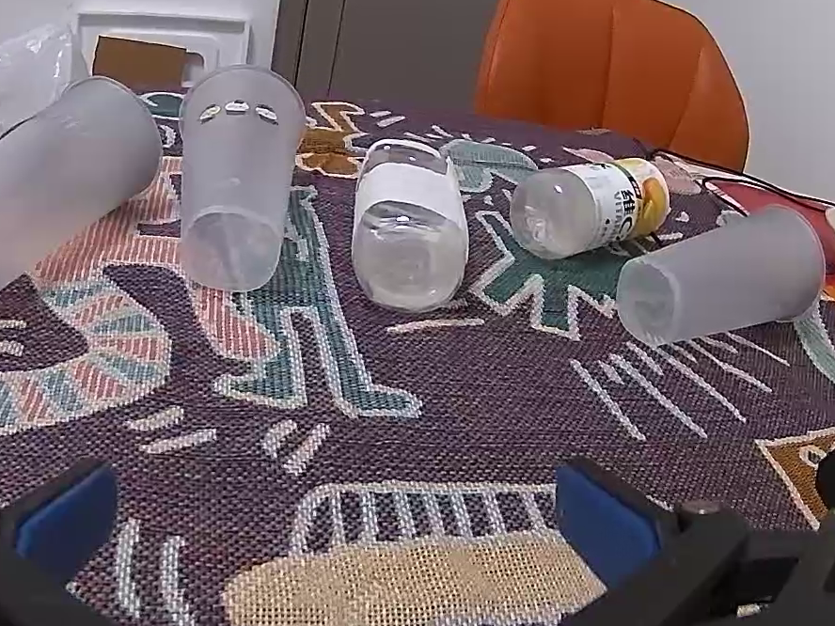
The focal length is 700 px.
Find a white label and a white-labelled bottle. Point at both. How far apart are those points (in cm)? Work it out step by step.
White label: at (631, 209), depth ~ 47.2 cm
White-labelled bottle: at (406, 212), depth ~ 37.6 cm
Gap across the image ~ 17.5 cm
Depth gap = 47.2 - 37.6 = 9.6 cm
Distance = sqrt(gap across the image**2 + depth gap**2) = sqrt(17.5**2 + 9.6**2) = 20.0 cm
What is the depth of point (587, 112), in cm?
97.8
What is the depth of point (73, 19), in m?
1.62
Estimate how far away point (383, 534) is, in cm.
26.7
